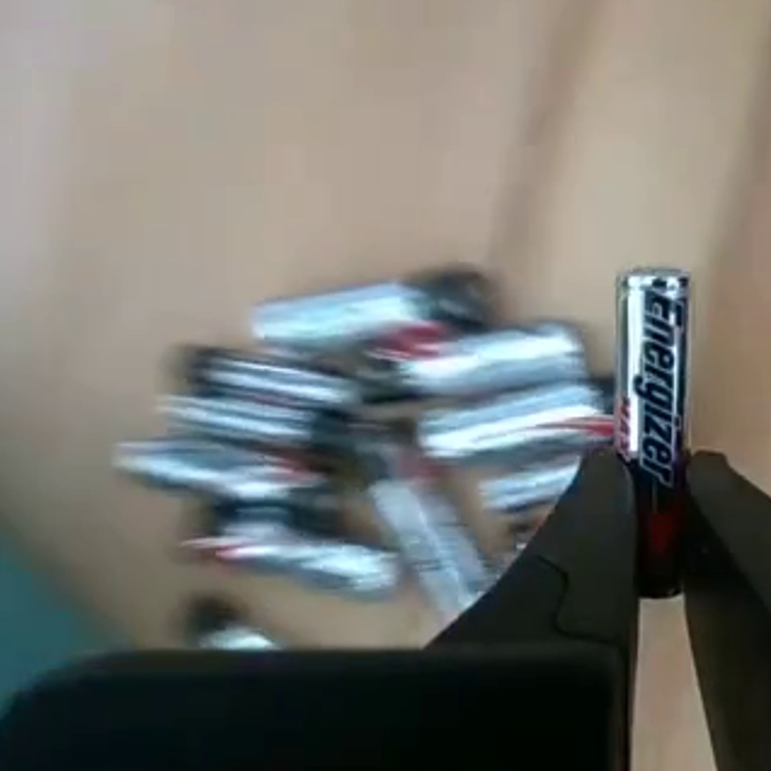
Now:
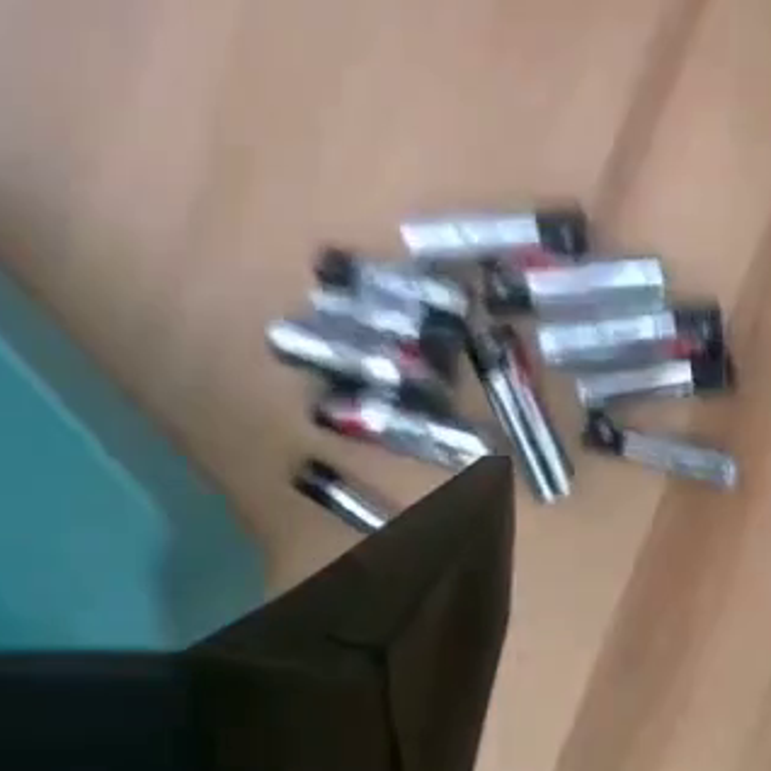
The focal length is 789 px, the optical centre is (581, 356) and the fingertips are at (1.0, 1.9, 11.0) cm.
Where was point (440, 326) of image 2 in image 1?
[326, 424]
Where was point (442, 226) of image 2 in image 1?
[308, 314]
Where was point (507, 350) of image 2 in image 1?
[404, 449]
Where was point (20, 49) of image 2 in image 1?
out of view
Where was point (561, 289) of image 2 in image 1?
[456, 369]
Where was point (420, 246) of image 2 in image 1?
[289, 336]
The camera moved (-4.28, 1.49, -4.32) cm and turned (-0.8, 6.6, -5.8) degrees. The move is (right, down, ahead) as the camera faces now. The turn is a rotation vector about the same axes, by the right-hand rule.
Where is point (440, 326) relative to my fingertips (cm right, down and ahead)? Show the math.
Same point in image 1: (326, 424)
Lens distortion: small
Corrected for the turn = (326, 424) rotated by (0.8, -6.6, 5.8) degrees = (216, 384)
Shift in x = 216 - 440 = -224 px
Pixels from centre = 216 - 581 = -365 px
Depth = (focal length · move right - pixels from centre · move ahead) / shift = (789 · (-4.28) - (-365) · (-4.32)) / (-224) = (-3376.92 - 1576.8) / (-224) = -4953.72 / (-224) = 22.1 cm
Right of the camera = (x - centre x) · depth / focal length = (440 - 581) · 22.1 / 789 = -3.9 cm
Down from the camera = (y - centre y) · depth / focal length = (326 - 356) · 22.1 / 789 = -0.8 cm
From the fingertips = (right, down, depth) - fingertips = (-3.9, -0.8, 22.1) - (1.0, 1.9, 11.0) = (-4.9, -2.7, 11.1) cm
Between the fingers? no
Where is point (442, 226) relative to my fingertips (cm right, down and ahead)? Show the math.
Same point in image 1: (308, 314)
Lens distortion: small
Corrected for the turn = (308, 314) rotated by (0.8, -6.6, 5.8) degrees = (208, 267)
Shift in x = 208 - 442 = -234 px
Pixels from centre = 208 - 581 = -373 px
Depth = (focal length · move right - pixels from centre · move ahead) / shift = (789 · (-4.28) - (-373) · (-4.32)) / (-234) = (-3376.92 - 1611.36) / (-234) = -4988.28 / (-234) = 21.3 cm
Right of the camera = (x - centre x) · depth / focal length = (442 - 581) · 21.3 / 789 = -3.8 cm
Down from the camera = (y - centre y) · depth / focal length = (226 - 356) · 21.3 / 789 = -3.5 cm
From the fingertips = (right, down, depth) - fingertips = (-3.8, -3.5, 21.3) - (1.0, 1.9, 11.0) = (-4.8, -5.4, 10.3) cm
Between the fingers? no
